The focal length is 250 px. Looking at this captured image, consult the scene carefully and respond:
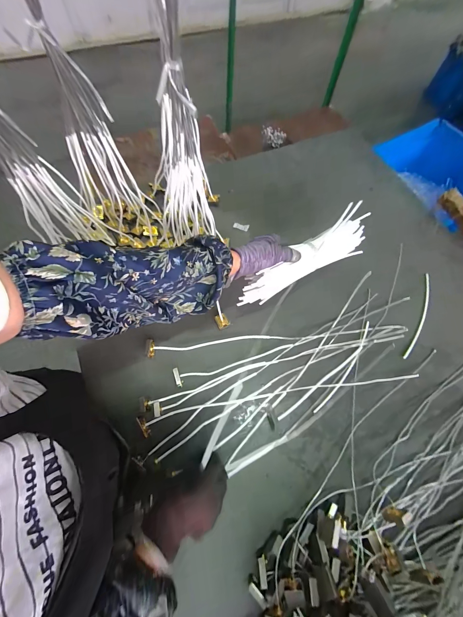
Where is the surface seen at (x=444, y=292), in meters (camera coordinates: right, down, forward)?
(0.515, -0.039, 0.604)

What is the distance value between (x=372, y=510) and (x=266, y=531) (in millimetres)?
179

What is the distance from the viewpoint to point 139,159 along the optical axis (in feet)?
5.893

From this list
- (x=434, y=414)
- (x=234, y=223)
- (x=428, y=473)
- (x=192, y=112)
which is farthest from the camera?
(x=234, y=223)

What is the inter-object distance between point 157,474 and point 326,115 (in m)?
2.356

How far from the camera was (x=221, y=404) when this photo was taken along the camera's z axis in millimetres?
479

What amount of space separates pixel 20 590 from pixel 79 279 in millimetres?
223

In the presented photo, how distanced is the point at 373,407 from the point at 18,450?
0.549 metres

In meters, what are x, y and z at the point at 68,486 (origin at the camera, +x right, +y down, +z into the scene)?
(-0.138, 0.150, 0.210)

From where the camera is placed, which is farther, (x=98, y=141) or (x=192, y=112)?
(x=98, y=141)

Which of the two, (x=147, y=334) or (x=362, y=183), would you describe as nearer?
(x=147, y=334)

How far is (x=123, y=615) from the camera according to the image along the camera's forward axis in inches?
11.02

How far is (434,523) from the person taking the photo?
0.426 meters

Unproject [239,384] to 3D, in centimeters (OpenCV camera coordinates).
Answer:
(1.6, 15.3, 50.0)

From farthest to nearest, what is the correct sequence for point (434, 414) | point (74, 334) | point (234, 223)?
point (234, 223)
point (434, 414)
point (74, 334)

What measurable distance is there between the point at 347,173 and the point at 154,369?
74.4 cm

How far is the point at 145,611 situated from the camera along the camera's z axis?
28.6cm

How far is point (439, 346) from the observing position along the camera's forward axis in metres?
0.558

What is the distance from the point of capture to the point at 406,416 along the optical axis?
1.617ft

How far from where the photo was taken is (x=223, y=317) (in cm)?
55.6

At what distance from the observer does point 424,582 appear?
0.369 metres

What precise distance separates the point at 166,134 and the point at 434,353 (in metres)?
0.745
